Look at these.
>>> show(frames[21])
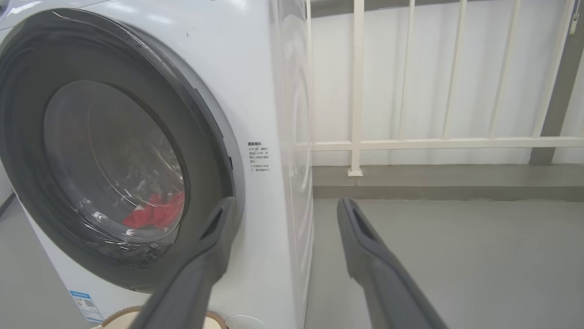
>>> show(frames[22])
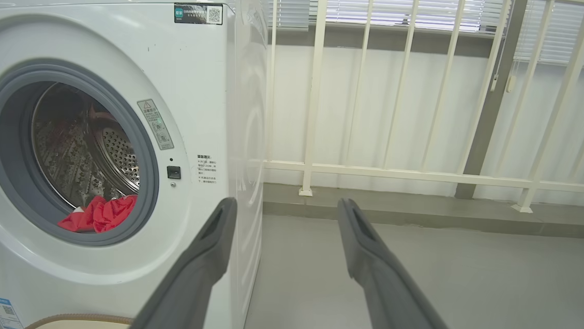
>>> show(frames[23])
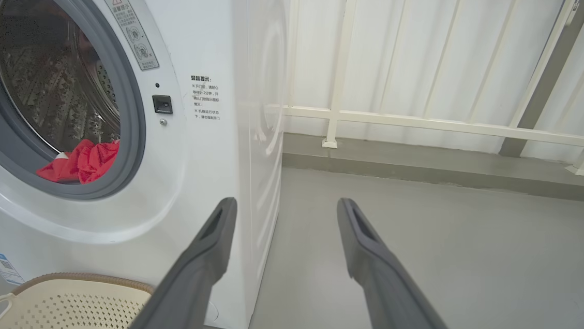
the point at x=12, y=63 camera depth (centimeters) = 43.8
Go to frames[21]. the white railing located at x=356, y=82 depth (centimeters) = 127.8
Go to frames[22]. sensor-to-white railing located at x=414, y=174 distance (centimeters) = 144.3
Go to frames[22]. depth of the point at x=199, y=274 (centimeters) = 7.0
